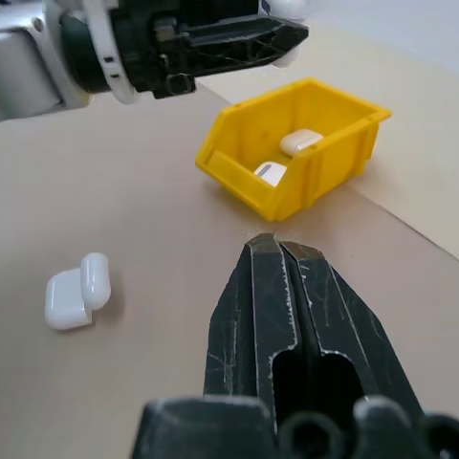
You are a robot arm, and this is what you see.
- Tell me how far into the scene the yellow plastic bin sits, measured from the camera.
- 39.2 cm
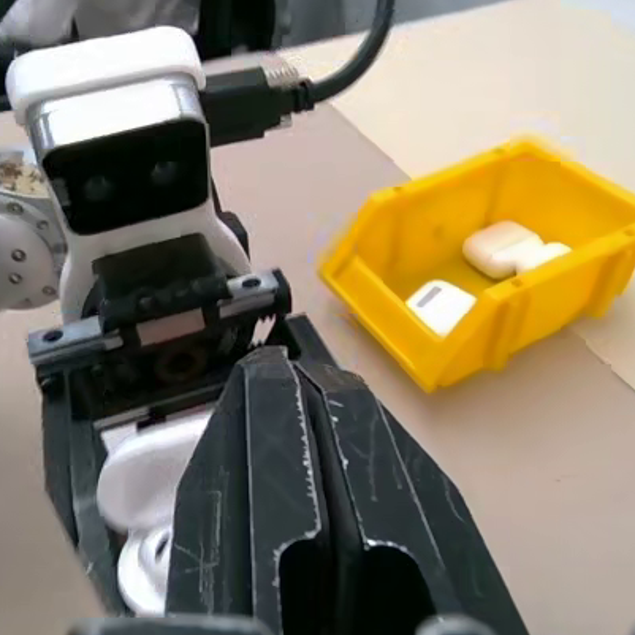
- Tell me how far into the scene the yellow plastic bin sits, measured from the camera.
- 41.3 cm
